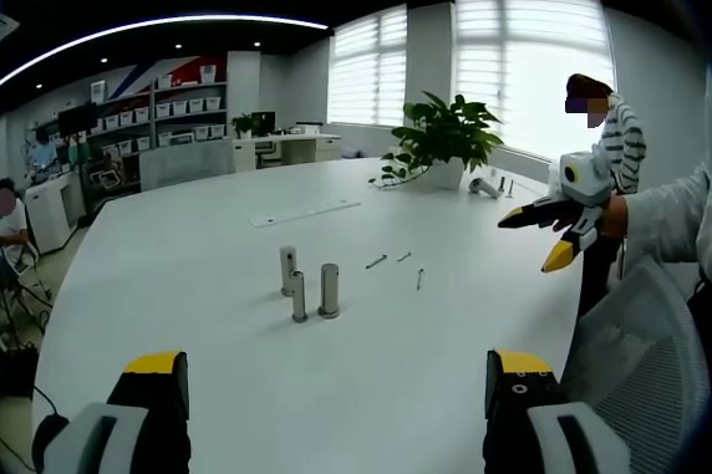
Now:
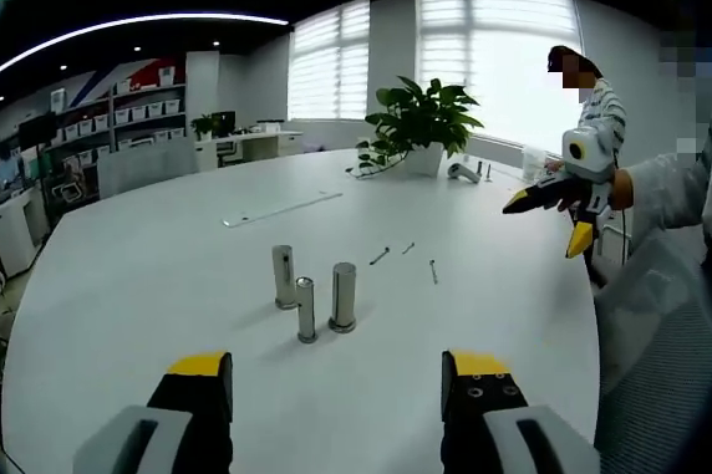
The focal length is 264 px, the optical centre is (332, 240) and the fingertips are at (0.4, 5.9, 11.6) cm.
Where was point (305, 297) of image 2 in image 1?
[297, 286]
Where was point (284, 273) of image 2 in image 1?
[288, 268]
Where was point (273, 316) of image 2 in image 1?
[277, 301]
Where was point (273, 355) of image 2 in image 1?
[268, 331]
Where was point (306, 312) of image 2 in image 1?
[298, 299]
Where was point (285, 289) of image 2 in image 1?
[289, 280]
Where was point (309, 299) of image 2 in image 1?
[300, 288]
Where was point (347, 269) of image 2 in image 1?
[333, 269]
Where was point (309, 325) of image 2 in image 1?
[300, 309]
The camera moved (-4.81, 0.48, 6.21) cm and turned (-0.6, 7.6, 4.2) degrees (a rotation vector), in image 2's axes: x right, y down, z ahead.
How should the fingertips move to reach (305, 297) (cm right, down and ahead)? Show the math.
In image 1: (297, 286)
Lens distortion: small
Corrected for the turn = (297, 286) rotated by (0.6, -7.6, -4.2) degrees = (264, 288)
Parallax in x = 264 - 305 = -41 px
Pixels from centre = 264 - 332 = -68 px
Depth = (focal length * move right - pixels from centre * move ahead) / parallax = (264 * (-4.81) - (-68) * 6.21) / (-41) = (-1269.84 - (-422.28)) / (-41) = -847.56 / (-41) = 20.7 cm
Right of the camera: about -2.2 cm
Down from the camera: about 4.6 cm
From the fingertips = (right, down, depth) - fingertips = (-2.2, 4.6, 20.7) - (0.4, 5.9, 11.6) = (-2.6, -1.3, 9.1) cm
Between the fingers? no
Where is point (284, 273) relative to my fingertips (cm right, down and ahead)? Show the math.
In image 1: (288, 268)
Lens distortion: small
Corrected for the turn = (288, 268) rotated by (0.6, -7.6, -4.2) degrees = (253, 271)
Parallax in x = 253 - 284 = -31 px
Pixels from centre = 253 - 332 = -79 px
Depth = (focal length * move right - pixels from centre * move ahead) / parallax = (264 * (-4.81) - (-79) * 6.21) / (-31) = (-1269.84 - (-490.59)) / (-31) = -779.25 / (-31) = 25.1 cm
Right of the camera = (x - centre x) * depth / focal length = (284 - 332) * 25.1 / 264 = -4.6 cm
Down from the camera = (y - centre y) * depth / focal length = (273 - 240) * 25.1 / 264 = 3.1 cm
From the fingertips = (right, down, depth) - fingertips = (-4.6, 3.1, 25.1) - (0.4, 5.9, 11.6) = (-5.0, -2.8, 13.5) cm
Between the fingers? no
